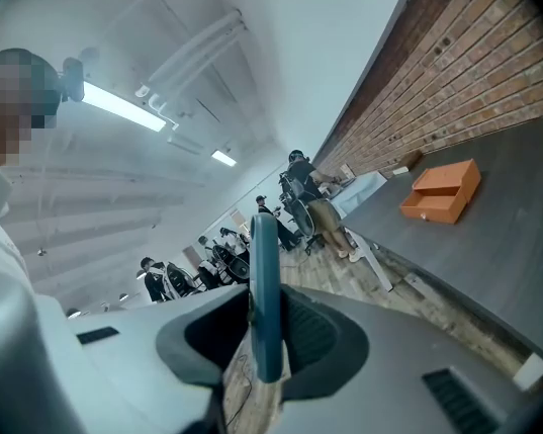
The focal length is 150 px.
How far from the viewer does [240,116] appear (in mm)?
2842

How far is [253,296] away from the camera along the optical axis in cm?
9.2

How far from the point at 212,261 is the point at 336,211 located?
243.0 cm

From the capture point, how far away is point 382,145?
1.135m

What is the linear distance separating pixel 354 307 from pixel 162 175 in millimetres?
4021

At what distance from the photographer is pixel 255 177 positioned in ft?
15.693

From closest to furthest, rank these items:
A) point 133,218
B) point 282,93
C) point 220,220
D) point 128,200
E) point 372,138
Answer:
1. point 372,138
2. point 282,93
3. point 128,200
4. point 133,218
5. point 220,220

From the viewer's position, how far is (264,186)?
4.820m

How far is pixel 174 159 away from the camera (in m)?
2.850

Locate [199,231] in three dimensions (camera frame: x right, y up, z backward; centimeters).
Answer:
(-248.2, -50.2, -495.9)

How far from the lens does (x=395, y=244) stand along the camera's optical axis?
1.497 feet

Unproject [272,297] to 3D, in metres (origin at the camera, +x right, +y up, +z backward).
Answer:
(0.001, -0.050, -0.088)

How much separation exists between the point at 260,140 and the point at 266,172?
1022 mm

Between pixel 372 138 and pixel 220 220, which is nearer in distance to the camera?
pixel 372 138

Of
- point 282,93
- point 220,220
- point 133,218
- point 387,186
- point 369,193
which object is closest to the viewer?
point 387,186

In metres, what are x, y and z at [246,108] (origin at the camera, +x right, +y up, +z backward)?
(-0.504, 2.237, -2.718)

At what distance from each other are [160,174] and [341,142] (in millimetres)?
3634

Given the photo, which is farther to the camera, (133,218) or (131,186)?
(133,218)

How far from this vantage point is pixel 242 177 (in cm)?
481.6

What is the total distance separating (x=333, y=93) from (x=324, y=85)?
11.0 cm

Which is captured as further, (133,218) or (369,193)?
(133,218)

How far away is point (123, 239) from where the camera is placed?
133.11 inches

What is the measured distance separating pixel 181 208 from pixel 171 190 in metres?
1.133
